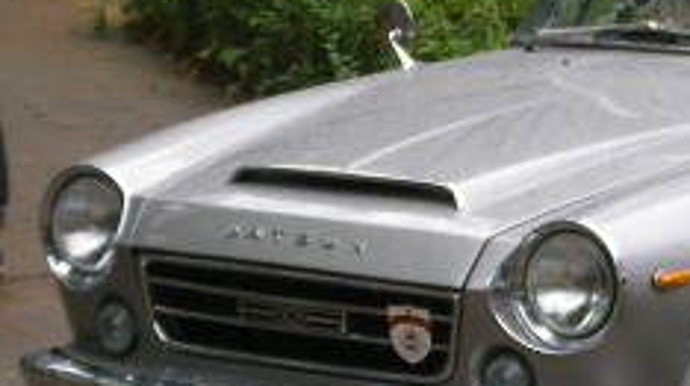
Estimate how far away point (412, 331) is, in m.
8.641
